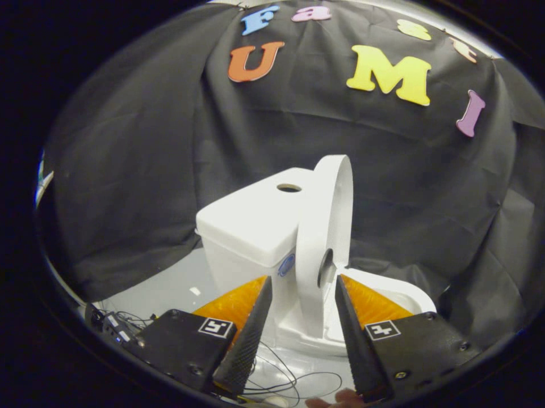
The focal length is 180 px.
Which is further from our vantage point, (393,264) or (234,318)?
(393,264)

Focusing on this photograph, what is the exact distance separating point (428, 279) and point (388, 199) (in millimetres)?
778

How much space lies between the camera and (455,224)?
63.5 cm

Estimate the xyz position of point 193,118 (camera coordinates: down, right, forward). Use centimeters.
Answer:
(-59.8, -52.6, 93.6)

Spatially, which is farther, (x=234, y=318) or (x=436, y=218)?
(x=436, y=218)

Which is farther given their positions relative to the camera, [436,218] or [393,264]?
[393,264]

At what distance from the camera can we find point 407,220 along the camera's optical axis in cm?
81.9

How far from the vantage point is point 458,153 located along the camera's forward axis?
50.3 cm

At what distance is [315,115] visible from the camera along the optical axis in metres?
0.79

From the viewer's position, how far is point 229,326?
0.07 meters

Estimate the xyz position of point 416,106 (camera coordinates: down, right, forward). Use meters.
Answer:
(-0.536, 0.625, 0.517)

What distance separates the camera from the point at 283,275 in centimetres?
23.1

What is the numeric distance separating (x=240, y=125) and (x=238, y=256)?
976mm

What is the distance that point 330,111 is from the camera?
0.74 meters

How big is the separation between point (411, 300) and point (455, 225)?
0.67 meters

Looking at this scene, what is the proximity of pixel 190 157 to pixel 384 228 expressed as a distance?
4.209ft

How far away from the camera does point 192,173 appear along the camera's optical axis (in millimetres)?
1098
